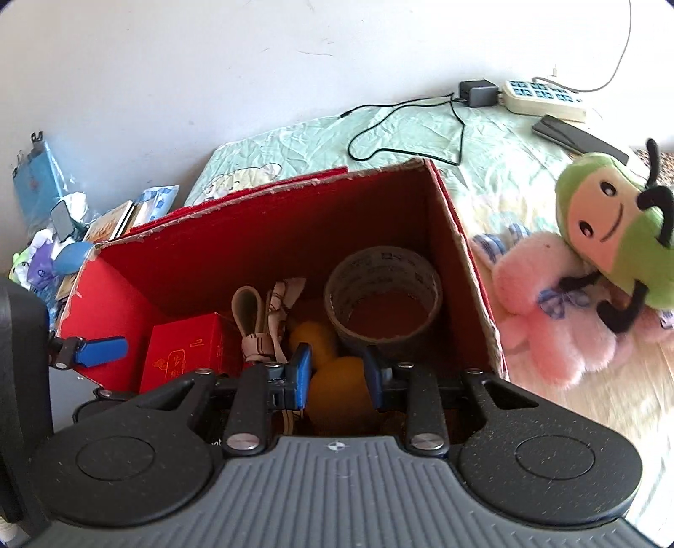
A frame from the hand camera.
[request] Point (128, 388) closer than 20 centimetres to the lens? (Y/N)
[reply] N.
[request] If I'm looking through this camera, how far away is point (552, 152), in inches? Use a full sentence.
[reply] The distance between the lens and point (552, 152) is 13.9 inches.
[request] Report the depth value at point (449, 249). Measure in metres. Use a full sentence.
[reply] Point (449, 249) appears at a camera distance of 0.162 metres.
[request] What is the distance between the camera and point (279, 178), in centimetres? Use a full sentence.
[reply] Point (279, 178) lies at roughly 44.8 centimetres from the camera.
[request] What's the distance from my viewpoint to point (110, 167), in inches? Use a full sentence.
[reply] In camera coordinates, point (110, 167) has a depth of 23.4 inches.
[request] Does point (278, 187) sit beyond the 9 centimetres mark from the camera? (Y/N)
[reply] Y.
